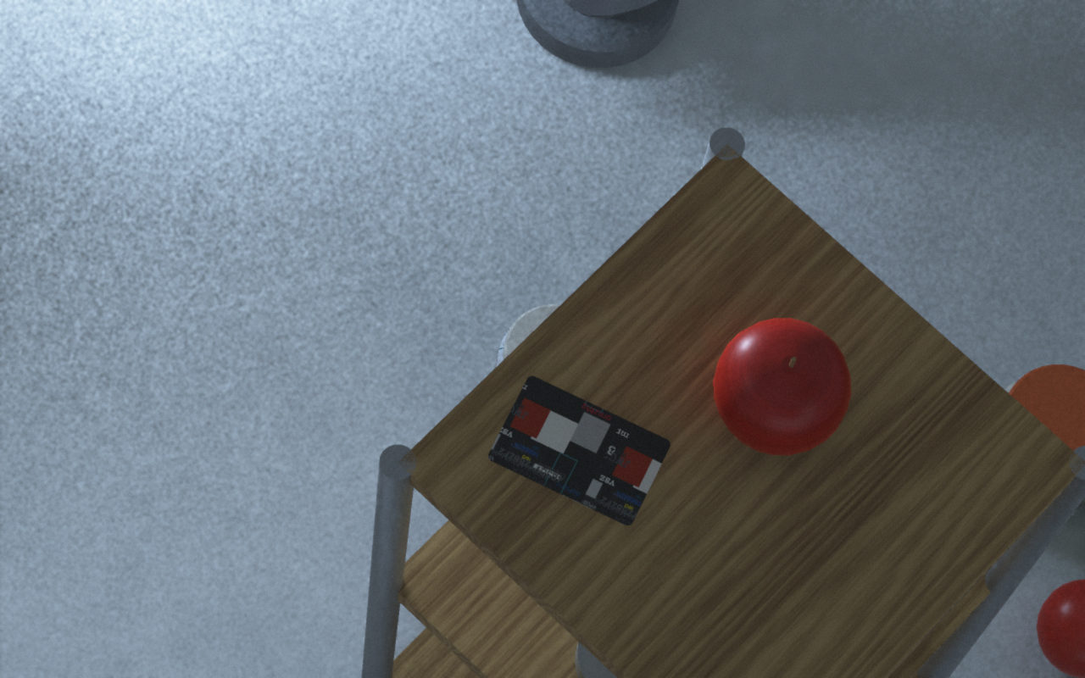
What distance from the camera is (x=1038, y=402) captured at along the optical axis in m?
2.200

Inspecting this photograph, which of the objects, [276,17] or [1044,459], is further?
[276,17]

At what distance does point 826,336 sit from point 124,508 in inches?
26.33

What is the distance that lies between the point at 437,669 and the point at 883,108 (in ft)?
1.756

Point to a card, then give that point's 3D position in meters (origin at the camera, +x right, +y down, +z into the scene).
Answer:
(579, 450), at (0.020, 0.060, 1.773)

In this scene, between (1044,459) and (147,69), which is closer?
(1044,459)

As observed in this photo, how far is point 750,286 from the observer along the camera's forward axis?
1.813m

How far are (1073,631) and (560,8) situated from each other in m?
0.575

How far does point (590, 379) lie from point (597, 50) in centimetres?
60.9

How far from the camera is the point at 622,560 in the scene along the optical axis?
5.754 ft

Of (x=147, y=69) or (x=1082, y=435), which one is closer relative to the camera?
(x=1082, y=435)

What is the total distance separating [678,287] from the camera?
1.810m

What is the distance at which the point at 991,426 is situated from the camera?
5.890ft

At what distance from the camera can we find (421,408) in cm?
228.3

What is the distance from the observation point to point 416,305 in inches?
90.91

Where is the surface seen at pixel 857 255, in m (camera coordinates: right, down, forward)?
(0.225, -0.060, 2.346)

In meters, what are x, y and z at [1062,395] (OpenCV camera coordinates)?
(0.349, 0.038, 2.204)

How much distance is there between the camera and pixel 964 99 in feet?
7.858
